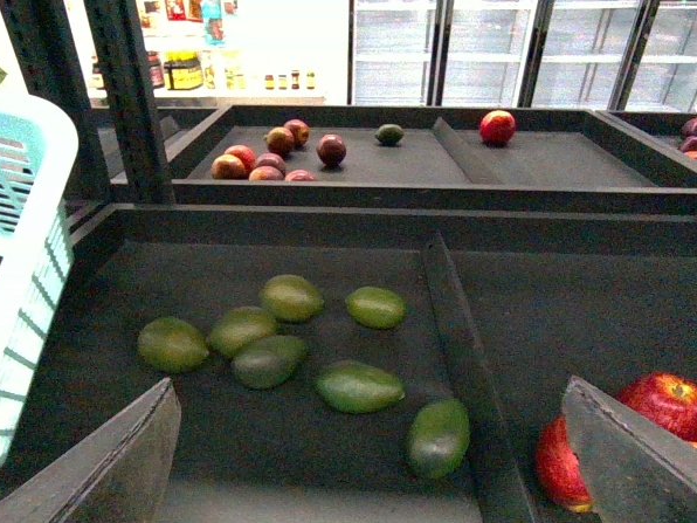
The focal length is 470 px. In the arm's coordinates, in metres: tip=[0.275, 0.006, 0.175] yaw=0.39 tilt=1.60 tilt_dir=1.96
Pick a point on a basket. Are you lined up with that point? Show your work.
Basket: pixel (12, 140)
Where the gripper would land if lowered vertically: below the image
Offset right in the image ≈ -0.242 m
Offset up in the image ≈ 0.281 m
Image right, in the arm's axes = (cos(yaw), sin(yaw)) = (cos(0.39), sin(0.39)) = (0.925, 0.380)
Image up, in the arm's axes = (-sin(yaw), cos(yaw)) = (-0.380, 0.925)
Move = offset right × image right + offset up × image up = -0.242 × (0.925, 0.380) + 0.281 × (-0.380, 0.925) = (-0.331, 0.168) m
New position = tip + move = (0.275, 0.006) + (-0.331, 0.168) = (-0.056, 0.174) m
Length of the move = √((-0.331)² + 0.168²) = 0.371 m
Lined up (within 0.02 m)? 0.371 ≥ 0.02, so no
